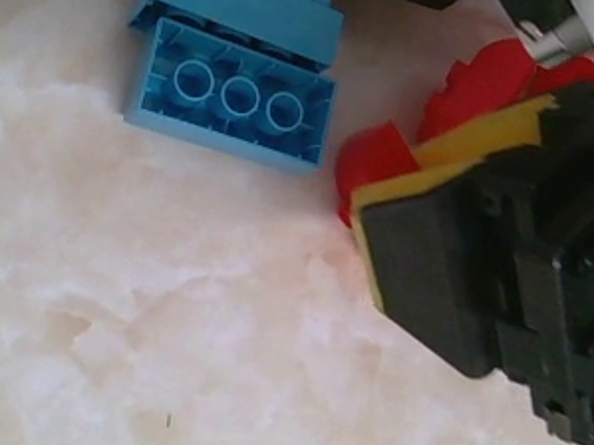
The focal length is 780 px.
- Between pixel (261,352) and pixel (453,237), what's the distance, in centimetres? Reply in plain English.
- 10.2 cm
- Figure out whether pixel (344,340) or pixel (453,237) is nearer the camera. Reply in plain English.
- That's pixel (453,237).
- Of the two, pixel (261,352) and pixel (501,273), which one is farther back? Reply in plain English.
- That would be pixel (261,352).
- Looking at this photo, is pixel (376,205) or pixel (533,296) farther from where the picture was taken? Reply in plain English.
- That would be pixel (376,205).
